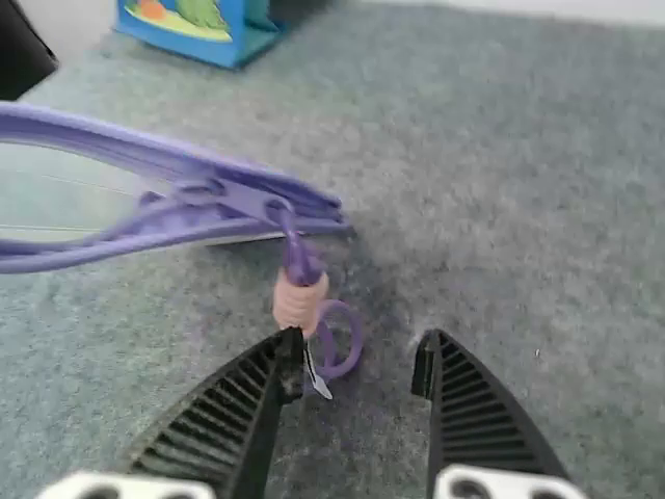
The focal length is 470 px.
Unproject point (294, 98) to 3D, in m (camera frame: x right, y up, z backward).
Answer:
(-0.042, 0.133, -0.410)

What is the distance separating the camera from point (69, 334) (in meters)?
0.31

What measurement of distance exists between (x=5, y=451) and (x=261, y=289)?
0.17m

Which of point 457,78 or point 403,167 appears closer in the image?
point 403,167

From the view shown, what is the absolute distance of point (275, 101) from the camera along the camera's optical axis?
0.41 m

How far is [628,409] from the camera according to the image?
0.684 ft

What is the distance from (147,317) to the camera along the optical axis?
30.2 centimetres

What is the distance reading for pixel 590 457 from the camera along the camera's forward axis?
0.20 metres

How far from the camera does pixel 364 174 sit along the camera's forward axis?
0.34m

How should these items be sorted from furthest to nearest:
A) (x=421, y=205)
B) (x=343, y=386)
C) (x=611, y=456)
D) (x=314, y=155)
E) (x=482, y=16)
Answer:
(x=482, y=16), (x=314, y=155), (x=421, y=205), (x=343, y=386), (x=611, y=456)

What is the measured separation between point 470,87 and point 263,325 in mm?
242

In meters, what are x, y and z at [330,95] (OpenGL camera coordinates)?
(-0.010, 0.133, -0.402)

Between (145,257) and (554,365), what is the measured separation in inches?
10.64

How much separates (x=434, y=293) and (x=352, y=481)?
0.11 metres

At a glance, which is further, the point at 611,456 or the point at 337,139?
the point at 337,139

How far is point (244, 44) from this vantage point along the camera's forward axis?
0.45 meters

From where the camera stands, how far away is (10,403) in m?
0.29

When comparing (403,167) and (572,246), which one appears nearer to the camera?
(572,246)

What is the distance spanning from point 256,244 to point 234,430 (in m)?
0.24

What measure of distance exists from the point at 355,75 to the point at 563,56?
0.545 ft

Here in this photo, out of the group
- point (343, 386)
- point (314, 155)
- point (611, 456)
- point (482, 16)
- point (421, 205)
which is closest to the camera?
point (611, 456)

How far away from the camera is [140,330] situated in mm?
297

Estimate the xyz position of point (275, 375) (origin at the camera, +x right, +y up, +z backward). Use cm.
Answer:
(-1.6, -2.9, -11.0)
